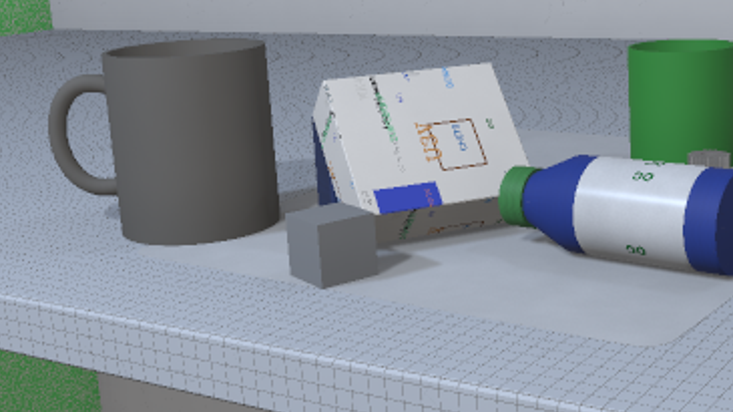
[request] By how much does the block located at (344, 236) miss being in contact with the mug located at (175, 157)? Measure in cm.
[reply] 8
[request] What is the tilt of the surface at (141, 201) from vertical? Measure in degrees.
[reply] 0
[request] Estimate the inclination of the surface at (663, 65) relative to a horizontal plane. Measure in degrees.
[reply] 90
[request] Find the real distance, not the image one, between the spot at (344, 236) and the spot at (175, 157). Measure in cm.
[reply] 12
